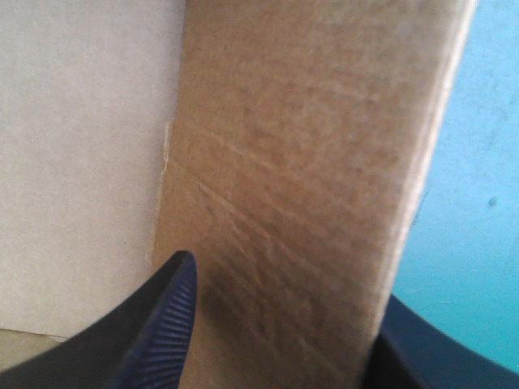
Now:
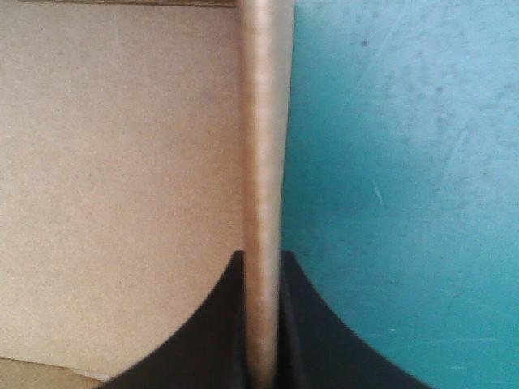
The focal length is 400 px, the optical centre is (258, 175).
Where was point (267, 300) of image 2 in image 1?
moved
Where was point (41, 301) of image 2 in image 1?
out of view
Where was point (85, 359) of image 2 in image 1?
[38, 308]
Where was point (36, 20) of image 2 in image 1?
out of view
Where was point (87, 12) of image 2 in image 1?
out of view
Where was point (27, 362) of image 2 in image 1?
out of view
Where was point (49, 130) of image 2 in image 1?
[26, 46]
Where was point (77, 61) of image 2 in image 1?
out of view
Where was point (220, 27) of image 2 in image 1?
out of view
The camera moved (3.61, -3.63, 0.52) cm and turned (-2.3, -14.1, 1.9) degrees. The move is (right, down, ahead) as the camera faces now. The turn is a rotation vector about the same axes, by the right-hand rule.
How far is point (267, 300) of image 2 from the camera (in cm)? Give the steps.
Same point in image 1: it moved, so can't triangulate
Depth by eye ≈ 9.2 cm
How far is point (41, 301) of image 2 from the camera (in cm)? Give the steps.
Same point in image 1: out of view, so can't triangulate
Depth by eye ≈ 19.7 cm
